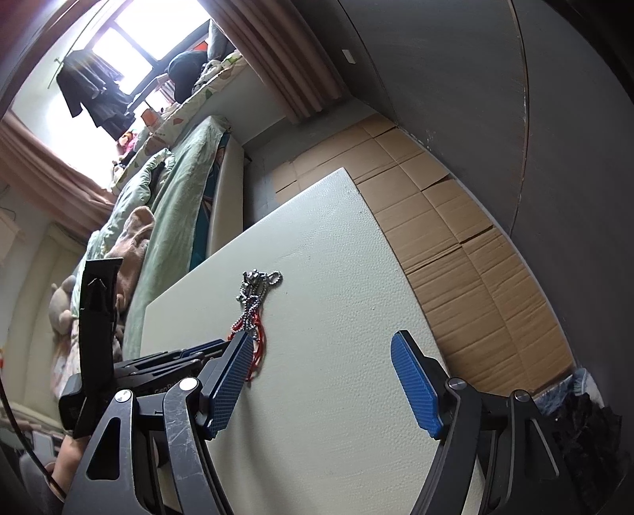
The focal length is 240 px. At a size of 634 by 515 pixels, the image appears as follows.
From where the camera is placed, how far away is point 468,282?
0.544m

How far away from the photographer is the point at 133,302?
44.3cm

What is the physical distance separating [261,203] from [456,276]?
96.9 cm

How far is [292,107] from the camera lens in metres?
1.265

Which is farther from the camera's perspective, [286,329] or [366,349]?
[286,329]

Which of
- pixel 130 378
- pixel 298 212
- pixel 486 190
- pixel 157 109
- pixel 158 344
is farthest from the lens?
pixel 157 109

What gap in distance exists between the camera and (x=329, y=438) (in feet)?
0.481

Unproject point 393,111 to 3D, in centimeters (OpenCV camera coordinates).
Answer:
(32.4, -71.4, 87.4)

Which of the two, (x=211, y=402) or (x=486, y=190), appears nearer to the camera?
(x=211, y=402)

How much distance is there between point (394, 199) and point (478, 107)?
0.450 metres

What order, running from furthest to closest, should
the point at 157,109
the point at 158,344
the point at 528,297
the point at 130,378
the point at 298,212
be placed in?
the point at 157,109, the point at 528,297, the point at 158,344, the point at 298,212, the point at 130,378

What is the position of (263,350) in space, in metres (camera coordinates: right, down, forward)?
(-0.052, 0.072, 0.213)

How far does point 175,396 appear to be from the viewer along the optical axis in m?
0.062

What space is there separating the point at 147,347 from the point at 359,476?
38.6 cm

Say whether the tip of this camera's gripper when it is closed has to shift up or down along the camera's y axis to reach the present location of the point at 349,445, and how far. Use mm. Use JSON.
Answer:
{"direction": "down", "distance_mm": 83}

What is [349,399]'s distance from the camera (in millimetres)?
155

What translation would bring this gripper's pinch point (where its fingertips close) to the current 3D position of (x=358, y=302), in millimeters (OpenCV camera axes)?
(28, -13, 57)

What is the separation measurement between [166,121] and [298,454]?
6.220ft

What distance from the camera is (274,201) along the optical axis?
3.725ft

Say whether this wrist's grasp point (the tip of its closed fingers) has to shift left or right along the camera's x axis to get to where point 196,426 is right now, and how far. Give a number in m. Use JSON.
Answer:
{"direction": "left", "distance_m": 0.038}

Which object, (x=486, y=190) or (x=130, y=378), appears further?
(x=486, y=190)

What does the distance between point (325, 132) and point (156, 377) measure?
4.627ft

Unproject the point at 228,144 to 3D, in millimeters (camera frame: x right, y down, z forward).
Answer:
(-545, -765, 1235)

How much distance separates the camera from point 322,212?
253 millimetres

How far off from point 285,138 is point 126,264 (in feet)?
4.337

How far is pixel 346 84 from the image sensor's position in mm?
1281

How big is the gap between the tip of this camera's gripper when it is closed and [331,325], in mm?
62
